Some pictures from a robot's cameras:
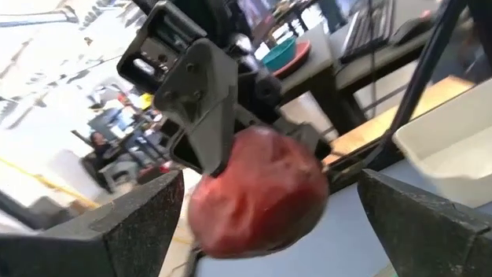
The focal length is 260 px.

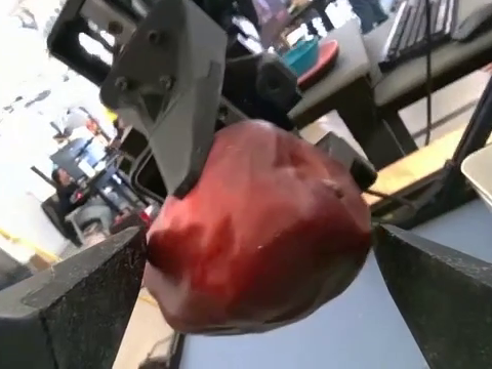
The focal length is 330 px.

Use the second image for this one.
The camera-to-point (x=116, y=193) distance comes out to 14 feet.
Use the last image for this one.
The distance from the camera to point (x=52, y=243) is 16 feet.
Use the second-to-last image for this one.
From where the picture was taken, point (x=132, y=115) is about 14 feet away.
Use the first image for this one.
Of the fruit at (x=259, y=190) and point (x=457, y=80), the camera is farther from point (x=457, y=80).
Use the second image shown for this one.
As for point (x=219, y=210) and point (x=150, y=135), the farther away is point (x=150, y=135).
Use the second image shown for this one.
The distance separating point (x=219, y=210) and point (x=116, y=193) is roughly 15 feet.
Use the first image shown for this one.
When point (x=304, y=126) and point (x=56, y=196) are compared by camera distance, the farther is point (x=56, y=196).
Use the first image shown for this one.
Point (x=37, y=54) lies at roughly 13 feet from the camera.
